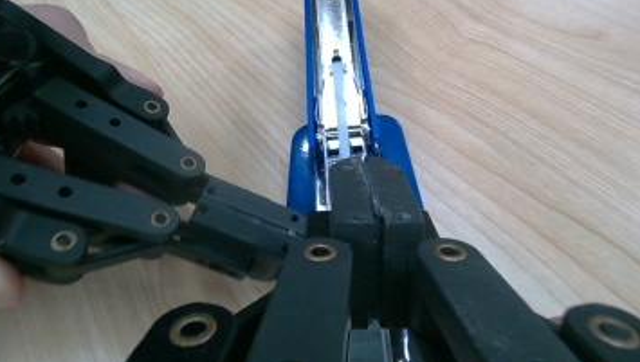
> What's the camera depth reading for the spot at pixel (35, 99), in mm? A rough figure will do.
109 millimetres
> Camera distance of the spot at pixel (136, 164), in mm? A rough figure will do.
120 millimetres
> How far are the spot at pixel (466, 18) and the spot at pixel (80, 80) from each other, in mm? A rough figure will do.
192 millimetres
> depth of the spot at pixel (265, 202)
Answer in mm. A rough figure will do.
118 millimetres
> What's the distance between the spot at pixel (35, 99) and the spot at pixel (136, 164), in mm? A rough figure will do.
31 millimetres
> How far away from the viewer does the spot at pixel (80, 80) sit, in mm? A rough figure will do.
118 millimetres
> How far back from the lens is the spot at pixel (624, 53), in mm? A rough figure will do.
185 millimetres
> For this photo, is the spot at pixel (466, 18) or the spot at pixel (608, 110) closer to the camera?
The spot at pixel (608, 110)
